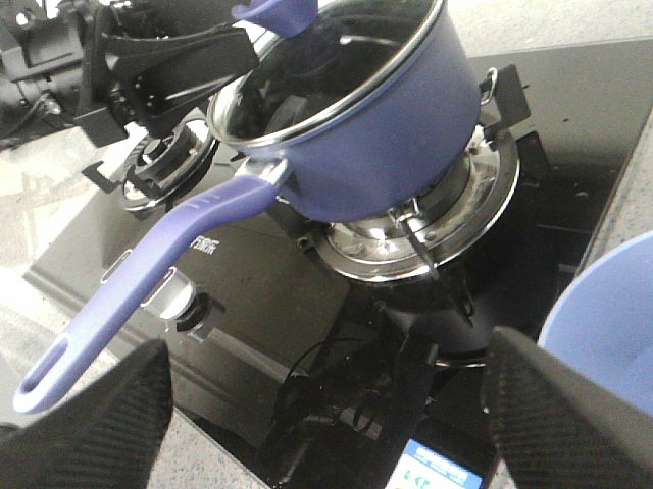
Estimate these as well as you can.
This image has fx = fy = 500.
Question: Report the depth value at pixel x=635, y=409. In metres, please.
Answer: approx. 0.080 m

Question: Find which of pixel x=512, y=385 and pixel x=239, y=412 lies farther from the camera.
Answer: pixel x=239, y=412

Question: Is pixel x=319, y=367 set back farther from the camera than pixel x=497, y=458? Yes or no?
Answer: yes

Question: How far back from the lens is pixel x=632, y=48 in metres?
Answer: approx. 0.383 m

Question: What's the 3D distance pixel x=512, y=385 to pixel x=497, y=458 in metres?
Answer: approx. 0.183 m

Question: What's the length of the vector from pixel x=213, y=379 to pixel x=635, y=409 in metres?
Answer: approx. 0.362 m

